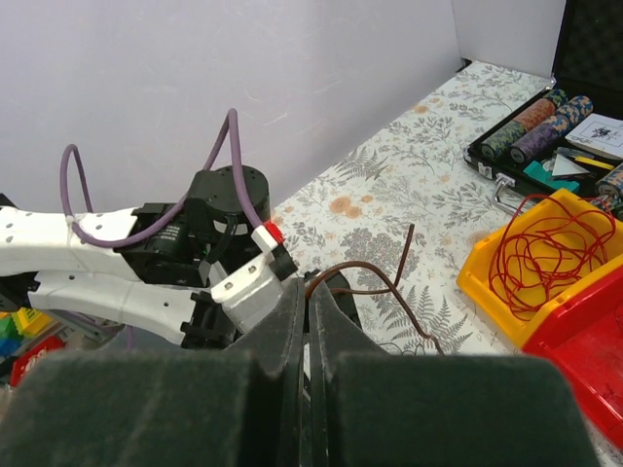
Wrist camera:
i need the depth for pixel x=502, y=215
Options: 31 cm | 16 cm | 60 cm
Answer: 60 cm
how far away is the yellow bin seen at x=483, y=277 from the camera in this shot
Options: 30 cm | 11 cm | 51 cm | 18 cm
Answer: 51 cm
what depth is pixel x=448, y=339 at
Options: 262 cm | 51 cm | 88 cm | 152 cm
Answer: 51 cm
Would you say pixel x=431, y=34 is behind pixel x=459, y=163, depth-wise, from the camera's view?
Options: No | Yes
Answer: Yes
